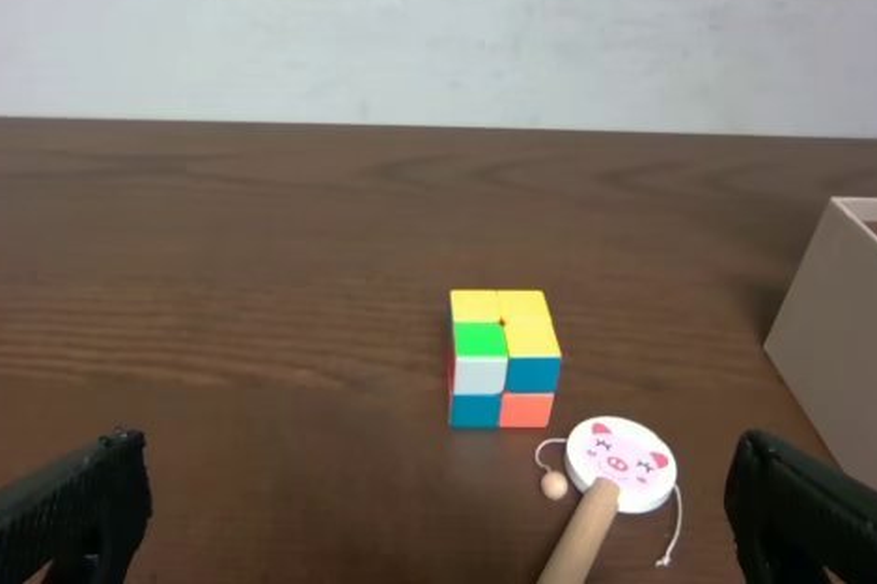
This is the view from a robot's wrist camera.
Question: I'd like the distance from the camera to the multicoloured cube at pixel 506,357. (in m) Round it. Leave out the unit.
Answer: 0.28

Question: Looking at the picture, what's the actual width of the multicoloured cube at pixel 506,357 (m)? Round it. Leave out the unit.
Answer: 0.05

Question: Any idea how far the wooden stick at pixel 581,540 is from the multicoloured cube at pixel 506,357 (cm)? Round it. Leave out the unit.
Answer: 8

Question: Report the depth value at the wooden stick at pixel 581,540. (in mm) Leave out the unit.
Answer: 245

